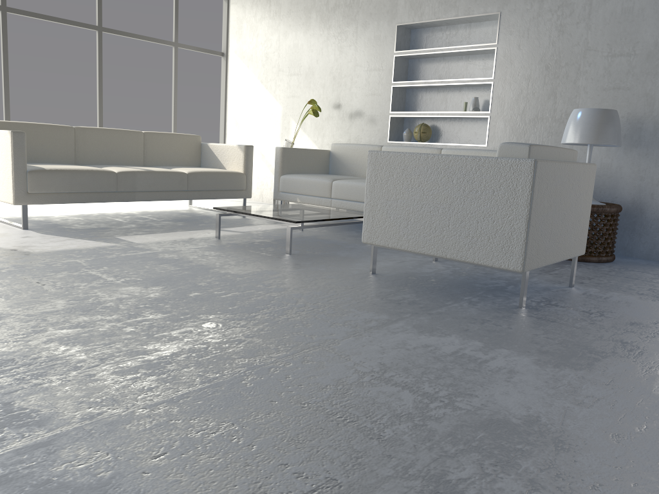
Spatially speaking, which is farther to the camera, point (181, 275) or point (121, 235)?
point (121, 235)

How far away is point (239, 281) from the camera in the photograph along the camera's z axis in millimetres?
2475

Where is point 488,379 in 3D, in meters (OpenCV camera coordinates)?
(0.43, 0.35, 1.53)

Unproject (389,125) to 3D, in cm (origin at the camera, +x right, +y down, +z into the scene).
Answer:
(52, -106, 497)

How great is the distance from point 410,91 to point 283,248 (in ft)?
7.88

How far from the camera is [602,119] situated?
3415 millimetres

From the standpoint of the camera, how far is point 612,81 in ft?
12.4

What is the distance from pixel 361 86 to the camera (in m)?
5.13

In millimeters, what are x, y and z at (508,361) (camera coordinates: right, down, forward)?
(525, 336, 1679)

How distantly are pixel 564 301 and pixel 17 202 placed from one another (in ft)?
10.1

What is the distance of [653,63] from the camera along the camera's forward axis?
3.61m

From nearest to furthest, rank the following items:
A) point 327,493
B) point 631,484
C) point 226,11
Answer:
point 327,493 → point 631,484 → point 226,11

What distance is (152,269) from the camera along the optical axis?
261cm

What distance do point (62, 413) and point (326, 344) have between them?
769 millimetres

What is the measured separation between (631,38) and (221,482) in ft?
12.7

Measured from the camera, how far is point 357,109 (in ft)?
17.0

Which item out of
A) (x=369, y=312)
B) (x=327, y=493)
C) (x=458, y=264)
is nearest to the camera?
(x=327, y=493)

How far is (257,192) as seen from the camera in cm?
616

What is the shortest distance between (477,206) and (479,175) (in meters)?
0.12

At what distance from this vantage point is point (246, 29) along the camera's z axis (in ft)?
19.8

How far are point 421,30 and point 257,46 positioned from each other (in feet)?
6.19

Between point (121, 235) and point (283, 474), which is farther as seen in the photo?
point (121, 235)

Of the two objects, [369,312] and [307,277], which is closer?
[369,312]
